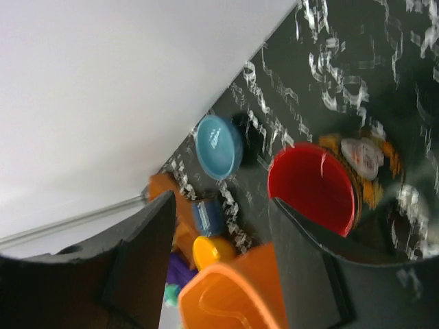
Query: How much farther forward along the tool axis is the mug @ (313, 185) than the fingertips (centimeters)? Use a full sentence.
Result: Measured along the approach axis, the fingertips are short of the mug @ (313, 185) by 12.5 cm.
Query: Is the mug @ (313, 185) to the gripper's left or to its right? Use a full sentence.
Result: With respect to the fingers, the mug @ (313, 185) is located on the right.
